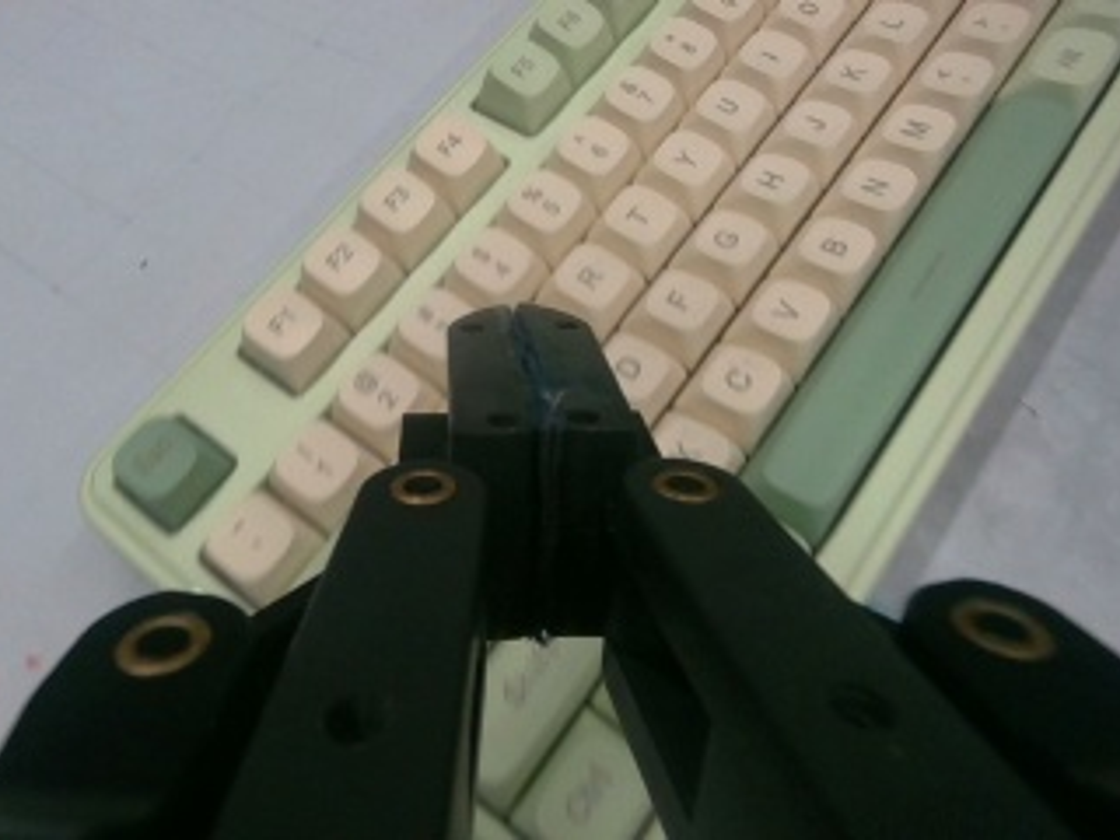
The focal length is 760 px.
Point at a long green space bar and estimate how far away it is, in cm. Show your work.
Pixel: (813, 456)
Endpoints: (896, 249), (972, 299)
Apparent span = √((972 − 896)² + (299 − 249)²) = 91 px
Actual span ≈ 1.8 cm
Depth = focal length × actual span ÷ apparent span = 760 × 1.8 ÷ 91 = 15.0 cm
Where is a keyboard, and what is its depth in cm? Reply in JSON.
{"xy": [789, 183], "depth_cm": 16.4}
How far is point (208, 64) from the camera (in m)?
0.265
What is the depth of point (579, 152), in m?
0.172
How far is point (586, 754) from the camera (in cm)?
12.3
